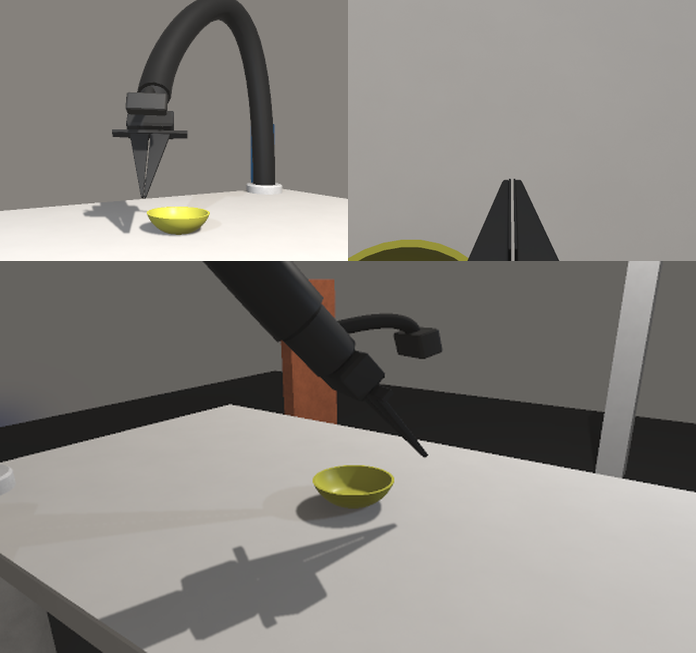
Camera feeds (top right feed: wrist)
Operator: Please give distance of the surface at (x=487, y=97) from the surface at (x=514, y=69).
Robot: 2.3 cm
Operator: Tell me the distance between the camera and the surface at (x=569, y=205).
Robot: 16.0 cm
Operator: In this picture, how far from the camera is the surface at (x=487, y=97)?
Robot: 17.4 cm
